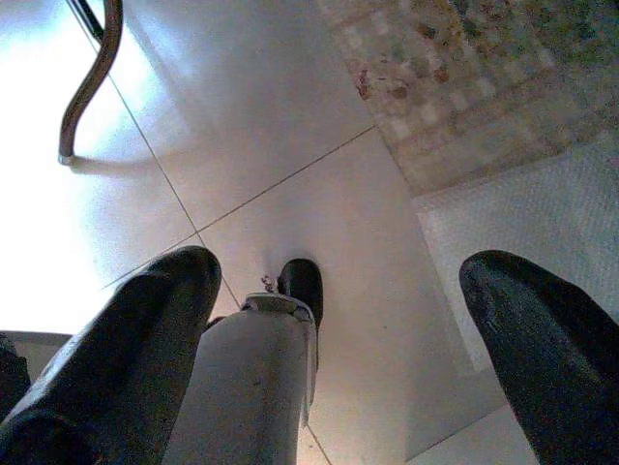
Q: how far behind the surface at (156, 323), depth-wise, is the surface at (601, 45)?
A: 21.9 inches.
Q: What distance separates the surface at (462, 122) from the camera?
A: 24.8 inches.
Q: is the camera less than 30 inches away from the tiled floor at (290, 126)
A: Yes.
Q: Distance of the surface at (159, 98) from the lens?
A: 25.0 inches.
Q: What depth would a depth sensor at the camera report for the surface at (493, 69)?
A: 24.9 inches.
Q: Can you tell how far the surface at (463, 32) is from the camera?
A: 25.0 inches.
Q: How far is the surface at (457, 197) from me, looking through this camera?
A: 24.6 inches.
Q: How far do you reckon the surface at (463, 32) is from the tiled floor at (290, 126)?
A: 12.7 inches.
